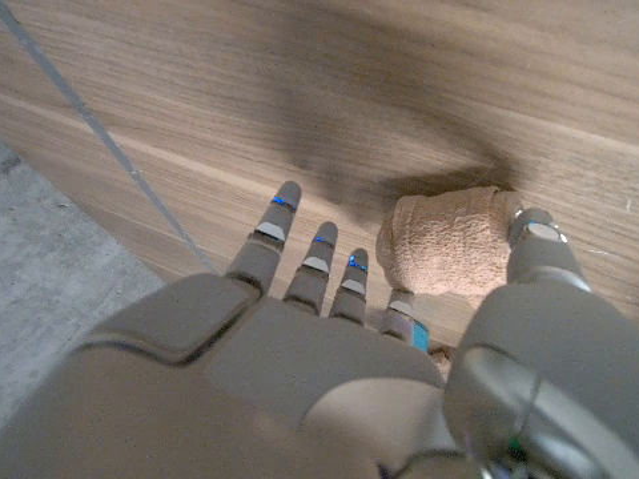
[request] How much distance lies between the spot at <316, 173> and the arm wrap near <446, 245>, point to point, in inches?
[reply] 4.3 inches
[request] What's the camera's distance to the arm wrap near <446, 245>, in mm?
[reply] 133 millimetres
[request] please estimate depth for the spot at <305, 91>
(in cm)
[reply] 16.4 centimetres
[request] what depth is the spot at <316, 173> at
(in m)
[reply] 0.212 metres
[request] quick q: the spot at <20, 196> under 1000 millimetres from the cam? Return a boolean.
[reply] true
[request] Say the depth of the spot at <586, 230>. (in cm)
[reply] 14.3 centimetres
